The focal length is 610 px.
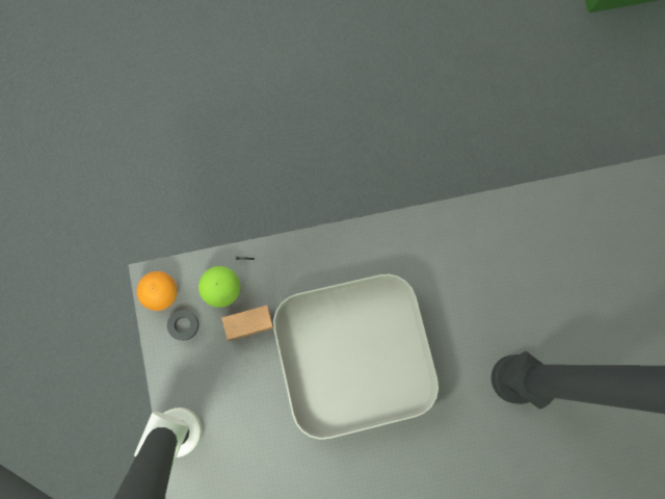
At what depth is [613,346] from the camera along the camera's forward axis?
1277 mm

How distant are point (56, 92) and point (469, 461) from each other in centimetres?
194.6

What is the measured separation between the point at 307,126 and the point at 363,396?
4.281 ft

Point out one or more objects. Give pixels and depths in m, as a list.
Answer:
- bin [354, 356]: 1.245 m
- box [247, 322]: 1.210 m

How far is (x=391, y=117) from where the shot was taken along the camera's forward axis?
230.3 cm

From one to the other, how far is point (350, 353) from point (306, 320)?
11.4 centimetres

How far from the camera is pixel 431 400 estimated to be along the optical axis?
1194 millimetres

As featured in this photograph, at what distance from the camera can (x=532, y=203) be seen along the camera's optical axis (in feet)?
4.363

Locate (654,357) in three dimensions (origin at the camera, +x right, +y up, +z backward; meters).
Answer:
(0.674, -0.226, -1.277)

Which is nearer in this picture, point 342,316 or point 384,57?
point 342,316

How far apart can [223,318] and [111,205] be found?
3.854 ft

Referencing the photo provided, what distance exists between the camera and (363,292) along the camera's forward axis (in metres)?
1.271

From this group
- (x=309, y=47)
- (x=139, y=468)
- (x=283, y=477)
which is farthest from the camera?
(x=309, y=47)

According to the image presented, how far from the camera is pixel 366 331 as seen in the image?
1256 millimetres

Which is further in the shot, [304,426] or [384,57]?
[384,57]

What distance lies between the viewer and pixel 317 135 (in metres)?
2.276

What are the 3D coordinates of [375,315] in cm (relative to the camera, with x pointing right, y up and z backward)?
(8.9, -13.7, -126.3)

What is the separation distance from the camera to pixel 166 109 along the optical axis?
7.440ft
